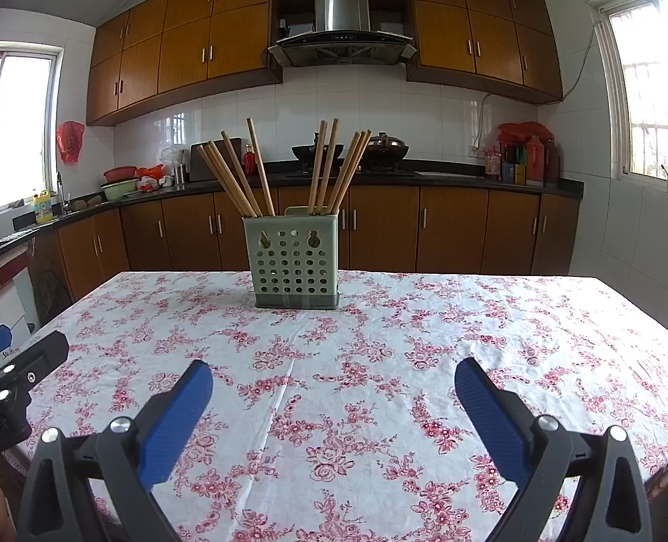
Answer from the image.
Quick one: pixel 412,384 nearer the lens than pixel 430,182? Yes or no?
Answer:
Yes.
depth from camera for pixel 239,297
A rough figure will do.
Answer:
473 millimeters.
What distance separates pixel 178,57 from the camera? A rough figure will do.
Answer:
1375 millimeters.
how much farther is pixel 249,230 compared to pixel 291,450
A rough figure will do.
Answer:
189 millimeters.
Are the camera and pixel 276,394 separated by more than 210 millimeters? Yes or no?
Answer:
Yes.
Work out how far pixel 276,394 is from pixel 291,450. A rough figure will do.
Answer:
70 millimeters.
